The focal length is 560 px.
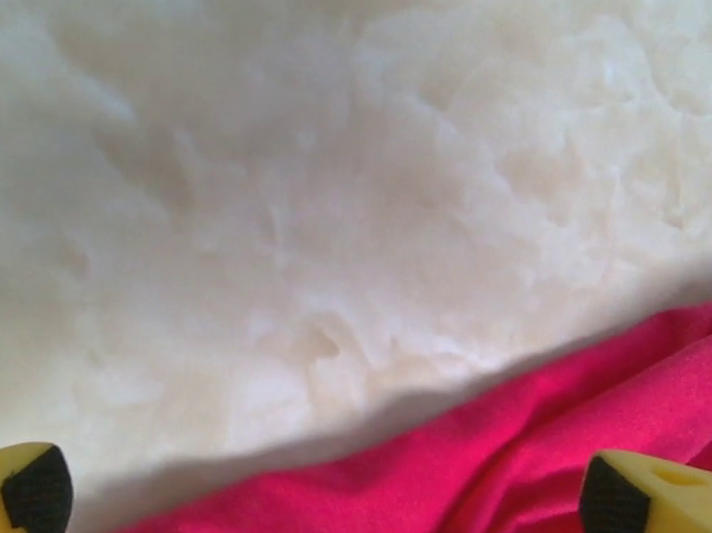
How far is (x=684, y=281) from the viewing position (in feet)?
0.70

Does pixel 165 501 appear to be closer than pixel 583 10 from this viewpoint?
Yes

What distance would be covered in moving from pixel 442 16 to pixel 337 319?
0.10 meters

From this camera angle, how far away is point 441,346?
0.17 m

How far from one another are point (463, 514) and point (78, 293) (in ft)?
0.41

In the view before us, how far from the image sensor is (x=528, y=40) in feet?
0.59

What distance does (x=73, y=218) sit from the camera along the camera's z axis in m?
0.13

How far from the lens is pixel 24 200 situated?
0.399 feet

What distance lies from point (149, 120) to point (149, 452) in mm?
83

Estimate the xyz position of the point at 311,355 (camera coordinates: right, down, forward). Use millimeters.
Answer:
(-12, 25, 153)

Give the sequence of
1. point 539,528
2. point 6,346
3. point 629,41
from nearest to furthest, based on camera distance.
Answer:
point 6,346 < point 539,528 < point 629,41

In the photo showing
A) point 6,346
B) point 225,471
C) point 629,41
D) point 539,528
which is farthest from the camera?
point 629,41

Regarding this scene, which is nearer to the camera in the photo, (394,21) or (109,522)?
(109,522)

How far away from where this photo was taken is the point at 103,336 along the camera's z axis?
13.0 centimetres

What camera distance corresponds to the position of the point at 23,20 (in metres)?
0.12

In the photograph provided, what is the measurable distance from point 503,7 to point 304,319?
0.12 m

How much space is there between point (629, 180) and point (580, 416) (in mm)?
85

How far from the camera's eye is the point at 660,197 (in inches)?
8.17

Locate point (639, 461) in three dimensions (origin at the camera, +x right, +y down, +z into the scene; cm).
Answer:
(4.4, 3.0, 8.7)

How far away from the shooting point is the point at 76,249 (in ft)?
0.41

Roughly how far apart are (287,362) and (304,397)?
0.037 ft

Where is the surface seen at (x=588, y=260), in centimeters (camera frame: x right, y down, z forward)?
(7.9, -0.2, 19.4)

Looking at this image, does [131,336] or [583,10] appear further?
[583,10]
